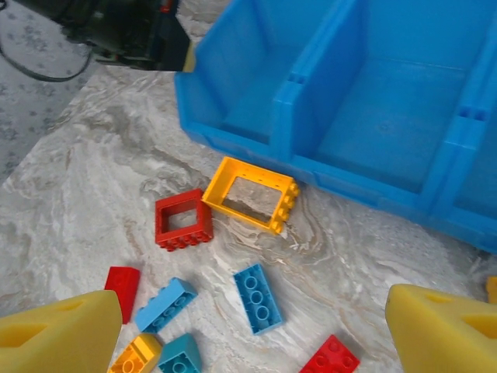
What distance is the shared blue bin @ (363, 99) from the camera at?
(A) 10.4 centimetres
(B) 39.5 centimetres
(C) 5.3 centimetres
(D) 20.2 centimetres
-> (B) 39.5 centimetres
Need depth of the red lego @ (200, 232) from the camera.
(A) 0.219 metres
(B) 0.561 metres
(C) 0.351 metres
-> (C) 0.351 metres
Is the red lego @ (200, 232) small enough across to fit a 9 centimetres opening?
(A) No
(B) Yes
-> (B) Yes
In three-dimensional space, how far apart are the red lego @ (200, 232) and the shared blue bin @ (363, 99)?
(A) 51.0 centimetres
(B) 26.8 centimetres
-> (B) 26.8 centimetres
